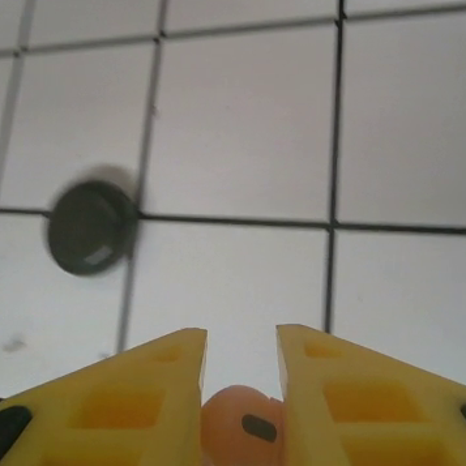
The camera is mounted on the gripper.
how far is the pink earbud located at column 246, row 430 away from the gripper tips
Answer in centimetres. Approximately 1.4 cm.
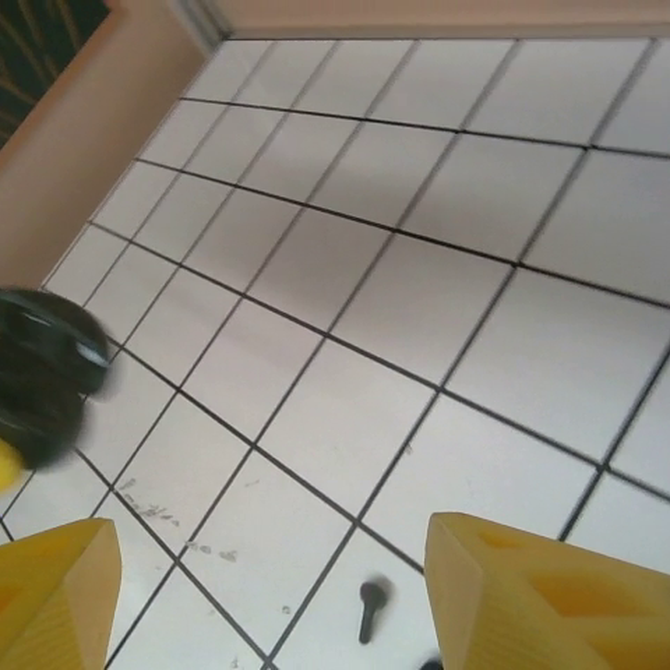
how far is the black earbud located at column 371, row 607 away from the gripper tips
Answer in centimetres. Approximately 26.0 cm.
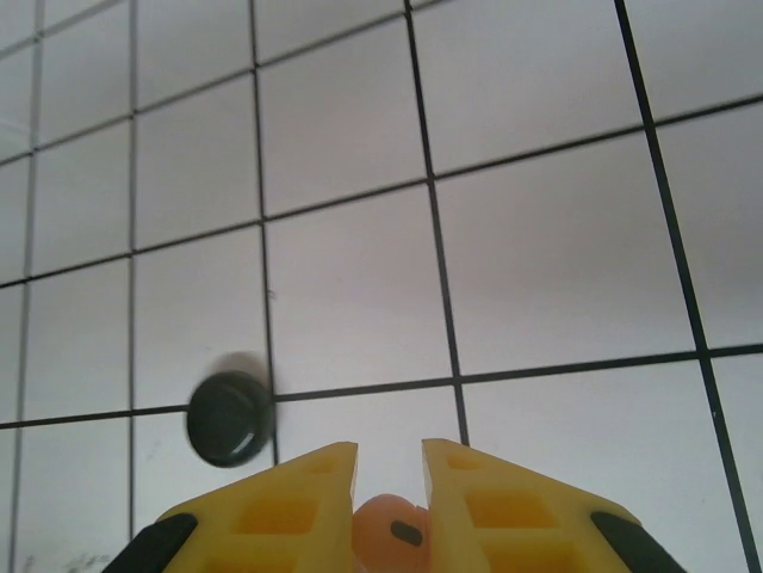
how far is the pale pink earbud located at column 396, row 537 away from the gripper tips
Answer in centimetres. Approximately 1.4 cm.
